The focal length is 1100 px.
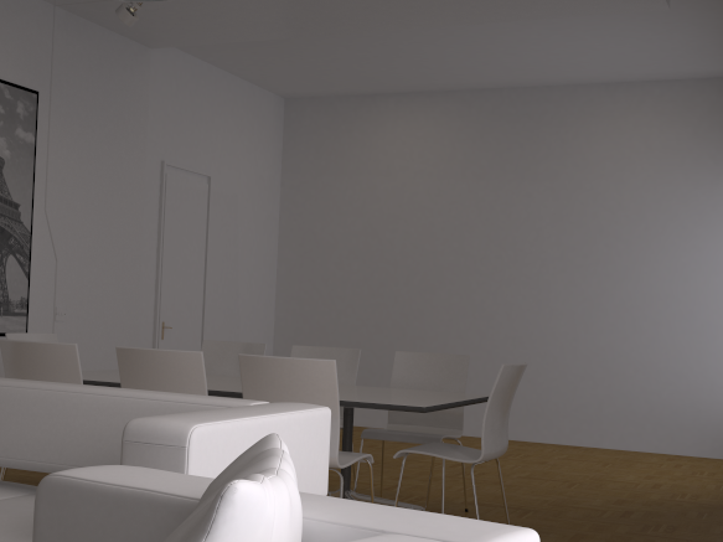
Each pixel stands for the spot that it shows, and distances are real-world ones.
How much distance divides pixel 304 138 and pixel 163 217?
2.68m

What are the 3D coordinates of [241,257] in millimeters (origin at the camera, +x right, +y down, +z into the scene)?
(-1234, -139, 11220)

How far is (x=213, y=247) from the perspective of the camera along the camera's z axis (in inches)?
421

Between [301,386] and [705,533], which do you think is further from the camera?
[705,533]

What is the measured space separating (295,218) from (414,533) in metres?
10.7

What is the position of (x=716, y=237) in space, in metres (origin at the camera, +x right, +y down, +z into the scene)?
(3.25, -0.30, 10.37)

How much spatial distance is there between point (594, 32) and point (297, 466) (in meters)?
6.92

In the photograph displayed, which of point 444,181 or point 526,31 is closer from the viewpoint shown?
point 526,31

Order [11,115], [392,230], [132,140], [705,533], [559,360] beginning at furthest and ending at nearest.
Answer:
[392,230], [559,360], [132,140], [11,115], [705,533]

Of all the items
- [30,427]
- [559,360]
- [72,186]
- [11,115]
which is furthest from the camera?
[559,360]

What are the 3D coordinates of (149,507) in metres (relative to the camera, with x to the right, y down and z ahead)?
(-0.31, 0.34, 1.56)

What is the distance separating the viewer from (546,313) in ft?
35.7

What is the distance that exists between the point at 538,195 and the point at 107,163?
4403 mm

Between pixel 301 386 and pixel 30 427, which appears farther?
pixel 301 386

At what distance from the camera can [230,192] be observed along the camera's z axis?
10964 mm

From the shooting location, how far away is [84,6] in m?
8.07

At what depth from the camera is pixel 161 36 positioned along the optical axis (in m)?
8.86

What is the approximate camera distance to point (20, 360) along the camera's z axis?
17.6ft

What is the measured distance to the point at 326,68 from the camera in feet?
34.8

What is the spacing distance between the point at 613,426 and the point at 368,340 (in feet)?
8.57

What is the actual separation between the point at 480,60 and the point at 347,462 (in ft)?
19.5

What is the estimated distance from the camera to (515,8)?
25.6ft

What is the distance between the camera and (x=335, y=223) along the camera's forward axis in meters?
11.8
